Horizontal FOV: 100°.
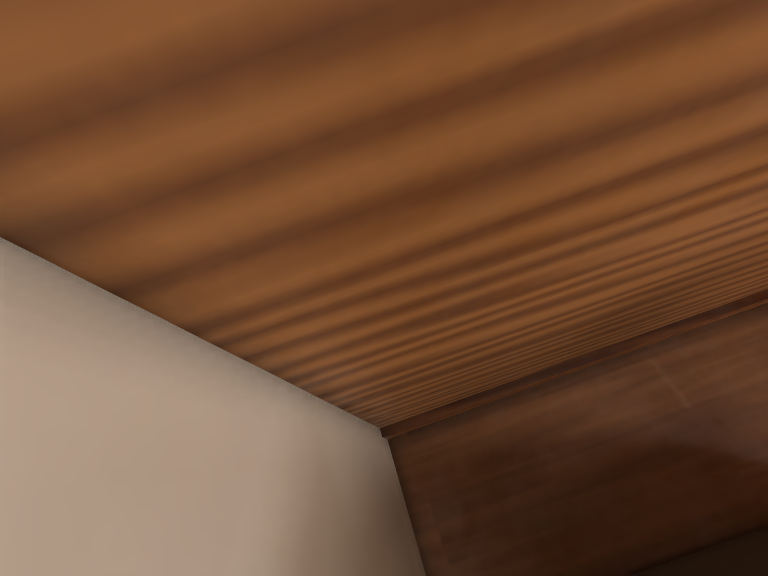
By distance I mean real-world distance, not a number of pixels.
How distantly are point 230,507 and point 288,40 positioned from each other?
22.7 centimetres

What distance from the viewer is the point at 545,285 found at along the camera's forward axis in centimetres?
32.2

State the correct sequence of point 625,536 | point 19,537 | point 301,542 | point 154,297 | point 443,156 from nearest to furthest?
point 19,537 → point 443,156 → point 154,297 → point 301,542 → point 625,536

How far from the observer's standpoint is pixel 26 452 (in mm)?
105

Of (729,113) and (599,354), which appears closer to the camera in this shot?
(729,113)

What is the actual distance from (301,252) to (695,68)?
0.208 metres

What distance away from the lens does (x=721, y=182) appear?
0.252 metres

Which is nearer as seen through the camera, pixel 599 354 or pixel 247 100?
pixel 247 100

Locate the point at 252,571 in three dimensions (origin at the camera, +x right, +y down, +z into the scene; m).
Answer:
(-0.075, 0.162, 0.185)

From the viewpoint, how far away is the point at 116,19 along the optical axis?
0.270 ft

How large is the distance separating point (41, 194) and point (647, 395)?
1020mm

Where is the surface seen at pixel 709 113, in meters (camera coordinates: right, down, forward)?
(0.180, -0.097, 0.180)

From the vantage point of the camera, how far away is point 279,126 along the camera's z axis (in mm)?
116

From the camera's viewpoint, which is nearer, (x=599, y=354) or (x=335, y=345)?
(x=335, y=345)

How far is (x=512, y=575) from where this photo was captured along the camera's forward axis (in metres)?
0.656

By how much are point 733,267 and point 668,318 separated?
237mm

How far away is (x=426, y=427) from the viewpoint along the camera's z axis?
31.98 inches

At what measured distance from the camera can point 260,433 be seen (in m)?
0.246

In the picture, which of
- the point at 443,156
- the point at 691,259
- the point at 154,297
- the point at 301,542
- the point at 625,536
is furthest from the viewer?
the point at 625,536

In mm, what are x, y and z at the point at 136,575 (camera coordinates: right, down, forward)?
(-94, 110, 124)

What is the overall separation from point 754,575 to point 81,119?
2.978 ft

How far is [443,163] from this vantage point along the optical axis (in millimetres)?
153

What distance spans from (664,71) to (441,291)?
174 millimetres
